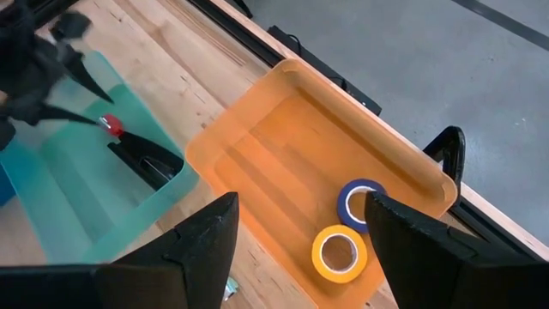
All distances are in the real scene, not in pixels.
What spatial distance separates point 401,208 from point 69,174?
0.483 metres

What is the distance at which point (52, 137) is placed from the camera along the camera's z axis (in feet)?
1.447

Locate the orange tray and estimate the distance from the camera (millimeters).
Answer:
(283,136), 392 millimeters

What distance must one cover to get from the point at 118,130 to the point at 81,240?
0.163 meters

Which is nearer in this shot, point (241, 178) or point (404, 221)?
point (404, 221)

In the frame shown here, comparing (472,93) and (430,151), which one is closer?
(430,151)

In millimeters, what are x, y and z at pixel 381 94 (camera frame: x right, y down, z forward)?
(495, -291, 1349)

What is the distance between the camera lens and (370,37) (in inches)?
58.08

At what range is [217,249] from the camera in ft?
0.260

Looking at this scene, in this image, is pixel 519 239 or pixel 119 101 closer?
pixel 519 239

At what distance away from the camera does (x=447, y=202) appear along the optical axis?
0.286 metres

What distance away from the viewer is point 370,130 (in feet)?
1.135

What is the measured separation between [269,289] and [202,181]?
0.166 meters

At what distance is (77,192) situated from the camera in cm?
40.3

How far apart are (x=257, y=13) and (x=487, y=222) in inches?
63.89

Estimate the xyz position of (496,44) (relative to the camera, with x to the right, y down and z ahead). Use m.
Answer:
(1.075, -0.549, 1.366)

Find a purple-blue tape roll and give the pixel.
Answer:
(362, 200)

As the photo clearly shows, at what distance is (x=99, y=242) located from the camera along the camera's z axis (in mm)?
371

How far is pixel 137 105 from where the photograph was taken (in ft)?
1.455
